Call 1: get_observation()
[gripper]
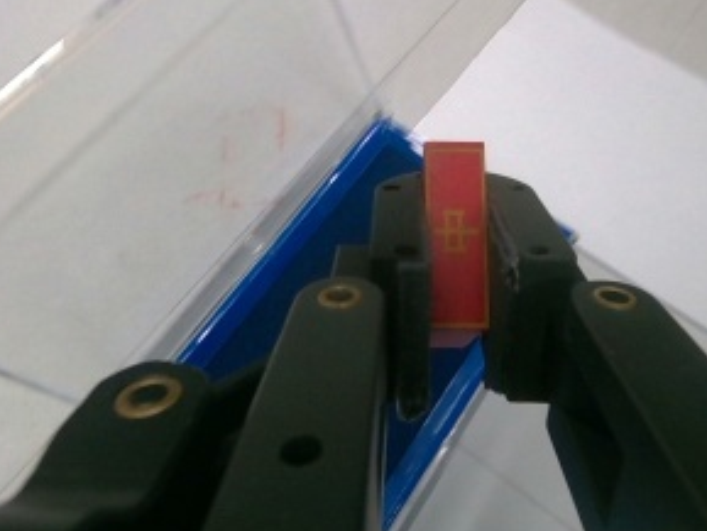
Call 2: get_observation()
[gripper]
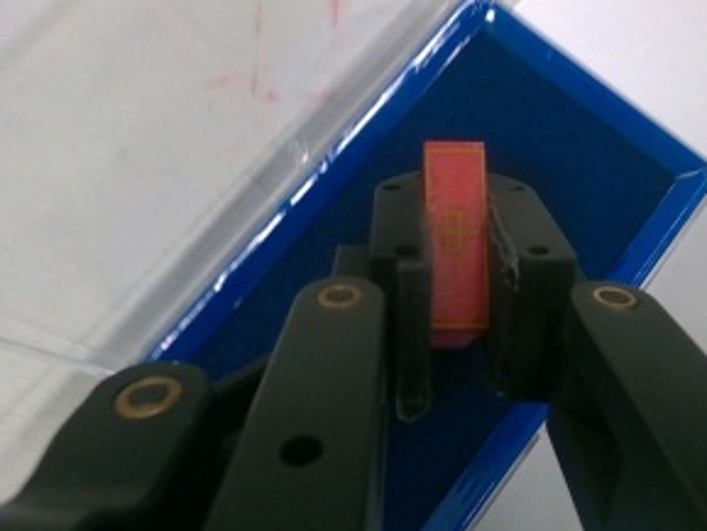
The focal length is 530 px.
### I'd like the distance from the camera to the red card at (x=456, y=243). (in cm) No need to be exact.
approximately 10 cm

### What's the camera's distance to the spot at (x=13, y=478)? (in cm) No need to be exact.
approximately 14 cm

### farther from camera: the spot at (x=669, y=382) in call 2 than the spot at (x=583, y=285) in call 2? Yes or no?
no

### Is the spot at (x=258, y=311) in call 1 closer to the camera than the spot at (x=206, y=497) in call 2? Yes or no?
no

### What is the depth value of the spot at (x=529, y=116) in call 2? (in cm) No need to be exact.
approximately 14 cm

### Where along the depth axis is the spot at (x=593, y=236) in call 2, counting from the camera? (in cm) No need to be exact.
approximately 13 cm

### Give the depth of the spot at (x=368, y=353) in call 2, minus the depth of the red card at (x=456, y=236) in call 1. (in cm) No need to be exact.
-3 cm

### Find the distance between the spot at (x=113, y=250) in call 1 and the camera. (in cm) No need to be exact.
approximately 20 cm

